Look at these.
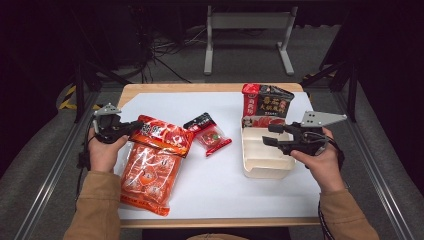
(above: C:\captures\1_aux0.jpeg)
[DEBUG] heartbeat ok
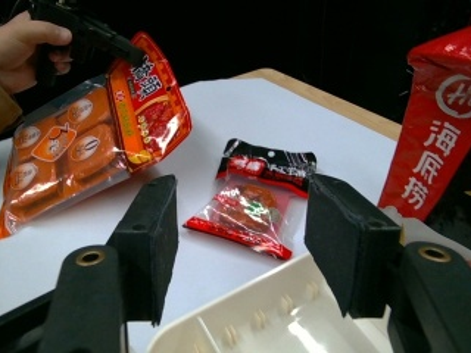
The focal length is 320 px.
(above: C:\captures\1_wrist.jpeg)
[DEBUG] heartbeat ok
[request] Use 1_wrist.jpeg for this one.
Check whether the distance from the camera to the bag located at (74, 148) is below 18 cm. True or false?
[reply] false
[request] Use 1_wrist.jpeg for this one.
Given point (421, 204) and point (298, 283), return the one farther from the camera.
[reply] point (298, 283)
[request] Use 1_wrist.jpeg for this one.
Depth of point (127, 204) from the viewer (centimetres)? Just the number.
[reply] 36.7
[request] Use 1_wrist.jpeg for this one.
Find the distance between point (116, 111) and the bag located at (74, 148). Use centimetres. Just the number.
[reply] 6.8
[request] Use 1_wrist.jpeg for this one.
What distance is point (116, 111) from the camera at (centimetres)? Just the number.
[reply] 38.6
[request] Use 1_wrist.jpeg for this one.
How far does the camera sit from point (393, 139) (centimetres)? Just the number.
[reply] 47.1
